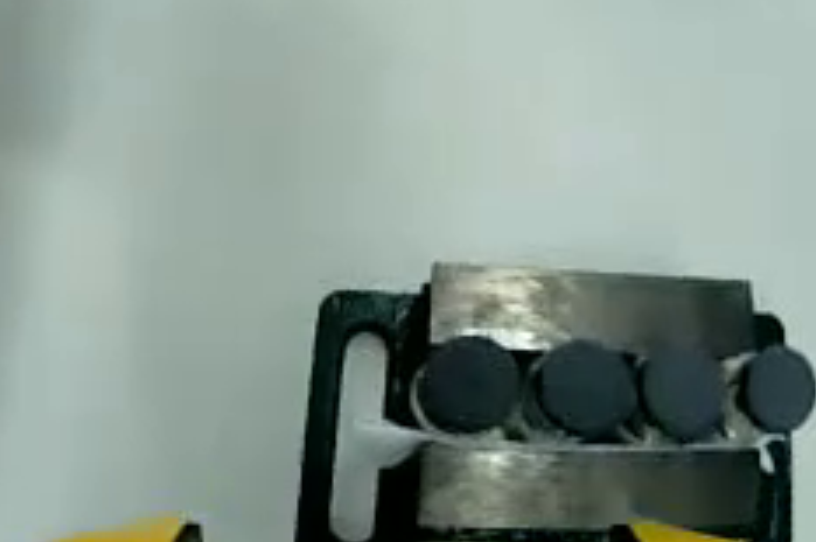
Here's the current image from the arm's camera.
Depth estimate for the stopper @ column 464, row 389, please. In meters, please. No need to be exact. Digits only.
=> 0.13
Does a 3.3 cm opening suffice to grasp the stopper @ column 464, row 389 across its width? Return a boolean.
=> True
